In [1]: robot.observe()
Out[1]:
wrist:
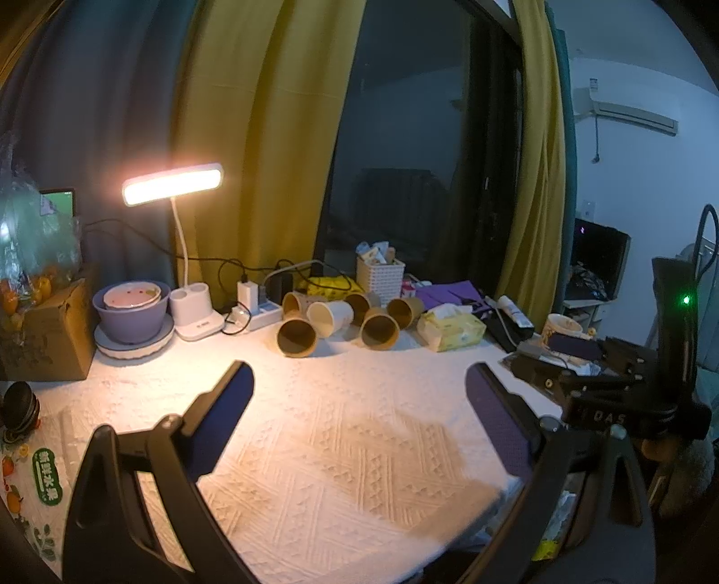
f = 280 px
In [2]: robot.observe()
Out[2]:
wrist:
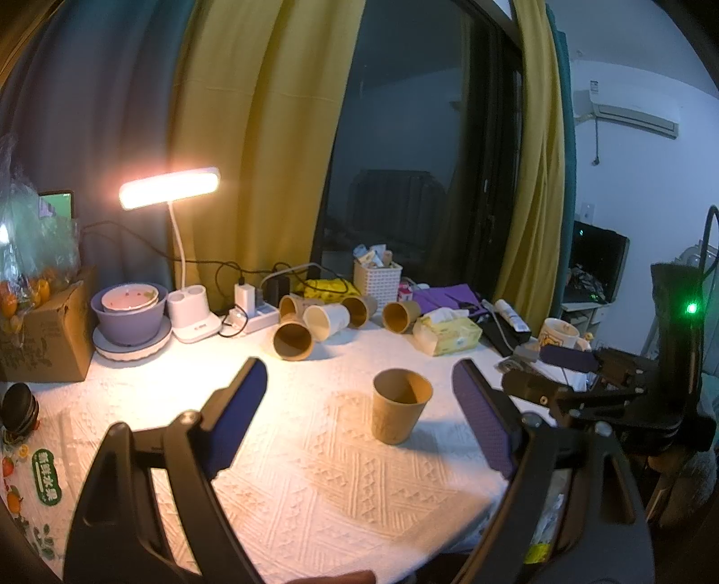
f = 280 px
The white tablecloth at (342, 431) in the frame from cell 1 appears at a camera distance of 31.6 cm.
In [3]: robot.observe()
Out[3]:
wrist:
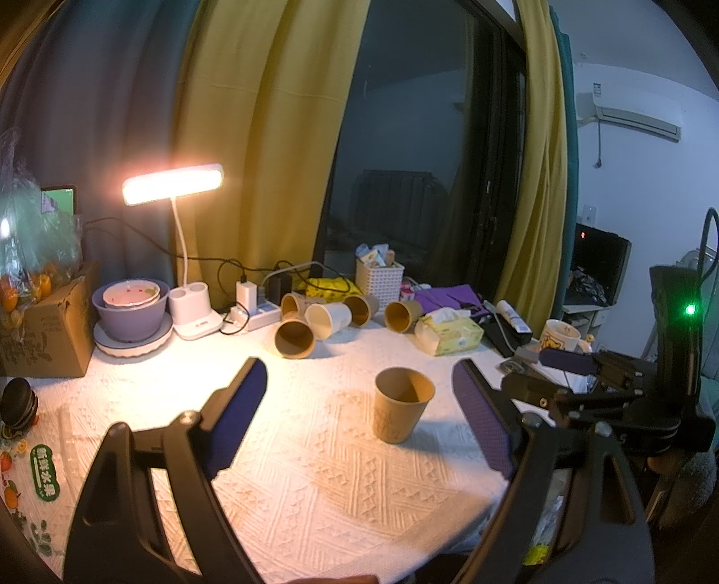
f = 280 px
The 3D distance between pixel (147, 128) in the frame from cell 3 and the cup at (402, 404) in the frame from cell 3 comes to 58.6 cm.
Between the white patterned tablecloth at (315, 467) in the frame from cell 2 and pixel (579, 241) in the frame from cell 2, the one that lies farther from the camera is pixel (579, 241) in the frame from cell 2.
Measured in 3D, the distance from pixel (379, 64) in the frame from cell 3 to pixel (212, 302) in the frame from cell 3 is 91.3 cm.
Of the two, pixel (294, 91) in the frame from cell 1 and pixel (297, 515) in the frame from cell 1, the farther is pixel (294, 91) in the frame from cell 1.
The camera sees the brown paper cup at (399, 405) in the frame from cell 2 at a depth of 27.7 cm.
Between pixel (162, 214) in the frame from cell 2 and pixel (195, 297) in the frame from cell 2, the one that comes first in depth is pixel (162, 214) in the frame from cell 2.
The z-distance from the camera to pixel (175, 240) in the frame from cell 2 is 43.3 cm.
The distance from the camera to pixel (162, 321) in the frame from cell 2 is 44.1 cm.
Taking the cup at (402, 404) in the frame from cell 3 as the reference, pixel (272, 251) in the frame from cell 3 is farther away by 30.9 cm.
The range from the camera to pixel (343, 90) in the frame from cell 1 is 47.5 cm.
